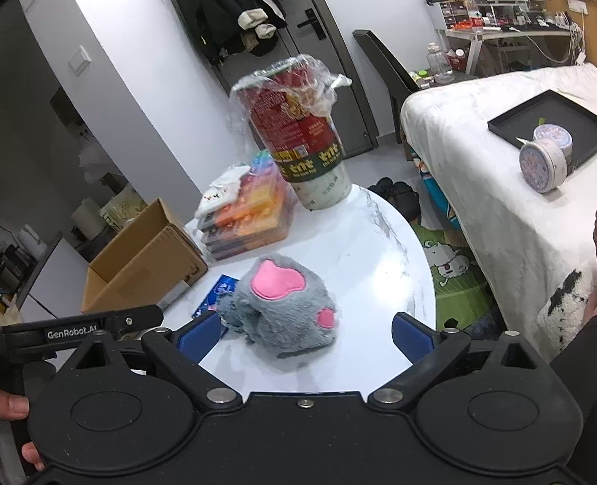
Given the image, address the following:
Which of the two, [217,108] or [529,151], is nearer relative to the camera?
[529,151]

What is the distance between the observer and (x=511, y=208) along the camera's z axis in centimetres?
54.8

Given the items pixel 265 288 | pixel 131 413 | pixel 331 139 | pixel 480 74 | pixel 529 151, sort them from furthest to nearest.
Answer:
pixel 480 74 → pixel 529 151 → pixel 331 139 → pixel 265 288 → pixel 131 413

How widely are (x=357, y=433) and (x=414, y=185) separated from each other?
156.7 centimetres

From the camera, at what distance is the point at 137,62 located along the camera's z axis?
795 millimetres

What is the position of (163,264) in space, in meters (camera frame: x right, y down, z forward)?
(-0.192, 0.031, 0.371)

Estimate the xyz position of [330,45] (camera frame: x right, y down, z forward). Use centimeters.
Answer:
(18.1, -118.5, 140.1)

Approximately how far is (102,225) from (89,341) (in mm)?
2053

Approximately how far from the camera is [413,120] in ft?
3.573

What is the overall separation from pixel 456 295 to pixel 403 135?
97.0cm

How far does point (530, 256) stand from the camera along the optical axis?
49.1 cm

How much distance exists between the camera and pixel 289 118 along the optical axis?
1.040 ft

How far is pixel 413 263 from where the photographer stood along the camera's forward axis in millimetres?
276

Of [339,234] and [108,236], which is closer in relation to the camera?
[339,234]

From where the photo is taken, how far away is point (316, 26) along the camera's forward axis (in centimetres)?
131.5

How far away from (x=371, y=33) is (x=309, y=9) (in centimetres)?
48.0

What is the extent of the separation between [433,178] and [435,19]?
112.7 centimetres

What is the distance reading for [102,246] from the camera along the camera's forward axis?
5.434 ft

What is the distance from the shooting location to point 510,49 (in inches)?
42.86

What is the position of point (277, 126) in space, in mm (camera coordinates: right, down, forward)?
(-25, -142, 325)

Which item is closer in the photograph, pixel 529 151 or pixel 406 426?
pixel 406 426

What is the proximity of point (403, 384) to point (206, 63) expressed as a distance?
1872 mm

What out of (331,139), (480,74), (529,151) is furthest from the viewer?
(480,74)
